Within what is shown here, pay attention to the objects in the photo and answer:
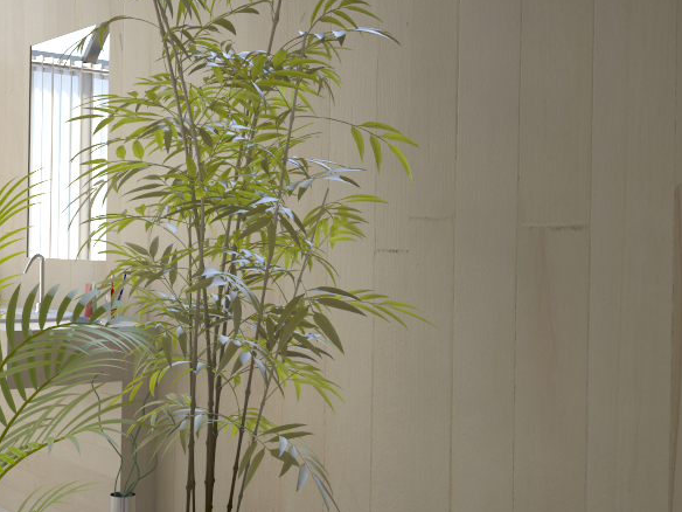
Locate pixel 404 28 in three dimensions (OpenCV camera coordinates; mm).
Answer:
(155, -559, 2560)

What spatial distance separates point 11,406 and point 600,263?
47.3 inches

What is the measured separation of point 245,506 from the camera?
302 cm

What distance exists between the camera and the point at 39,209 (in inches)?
160

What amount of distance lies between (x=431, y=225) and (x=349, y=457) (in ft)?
2.16

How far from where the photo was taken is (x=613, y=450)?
6.96 feet

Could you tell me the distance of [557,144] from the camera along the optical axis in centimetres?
223

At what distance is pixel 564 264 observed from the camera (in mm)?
2211

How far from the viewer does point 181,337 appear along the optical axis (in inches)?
84.4

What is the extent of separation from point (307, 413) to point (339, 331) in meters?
0.26

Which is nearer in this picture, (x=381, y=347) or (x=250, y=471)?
(x=250, y=471)

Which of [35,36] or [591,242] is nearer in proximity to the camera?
[591,242]

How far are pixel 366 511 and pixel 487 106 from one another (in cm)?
106

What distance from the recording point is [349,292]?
2.17m

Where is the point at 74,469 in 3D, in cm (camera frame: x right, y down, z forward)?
(-93, 74, 353)

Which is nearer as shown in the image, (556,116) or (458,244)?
(556,116)

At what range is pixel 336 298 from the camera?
86.3 inches

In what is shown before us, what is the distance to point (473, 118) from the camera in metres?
2.40

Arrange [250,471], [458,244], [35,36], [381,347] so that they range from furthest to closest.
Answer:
[35,36], [381,347], [458,244], [250,471]

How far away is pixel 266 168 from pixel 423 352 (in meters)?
0.73

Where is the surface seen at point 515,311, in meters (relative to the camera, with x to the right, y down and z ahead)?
(0.38, 0.12, 2.30)

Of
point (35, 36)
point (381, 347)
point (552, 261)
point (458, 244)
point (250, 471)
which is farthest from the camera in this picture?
point (35, 36)

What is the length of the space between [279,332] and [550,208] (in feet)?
2.08
